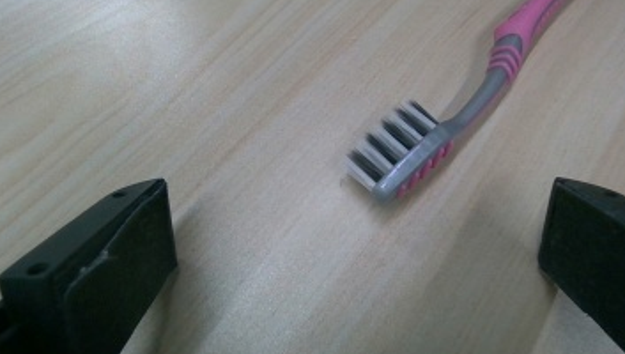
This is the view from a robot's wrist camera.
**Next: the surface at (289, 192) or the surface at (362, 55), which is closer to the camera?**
surface at (289, 192)

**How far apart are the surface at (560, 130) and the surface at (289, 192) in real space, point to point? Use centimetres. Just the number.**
8.4

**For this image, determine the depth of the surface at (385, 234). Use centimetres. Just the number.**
10.2

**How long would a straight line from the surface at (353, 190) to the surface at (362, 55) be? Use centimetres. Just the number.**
4.9

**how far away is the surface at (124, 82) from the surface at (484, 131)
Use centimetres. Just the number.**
11.4

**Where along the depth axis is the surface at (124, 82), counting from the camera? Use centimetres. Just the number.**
12.4

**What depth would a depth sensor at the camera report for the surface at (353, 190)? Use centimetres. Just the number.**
10.7

